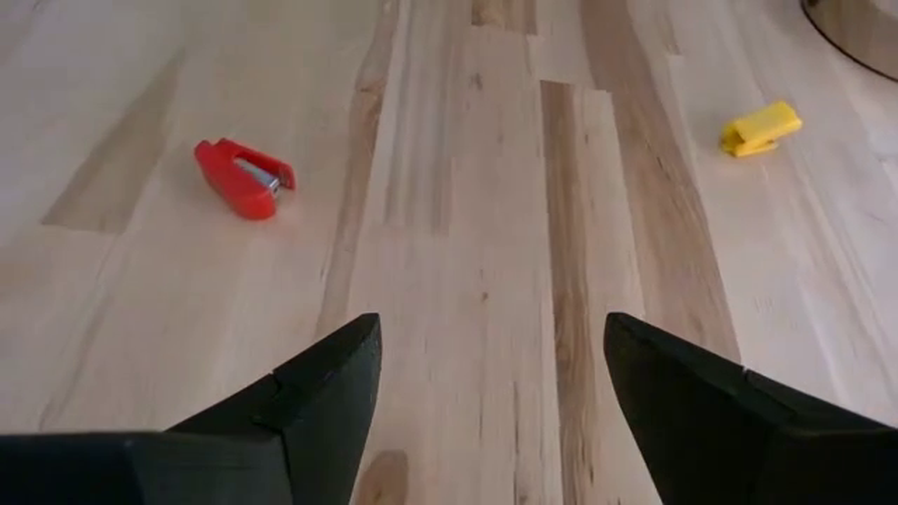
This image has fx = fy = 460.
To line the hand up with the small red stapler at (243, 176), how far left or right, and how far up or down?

left by 100 millimeters, up by 20 millimeters

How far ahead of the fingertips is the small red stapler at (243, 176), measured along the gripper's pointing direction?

about 90 millimeters

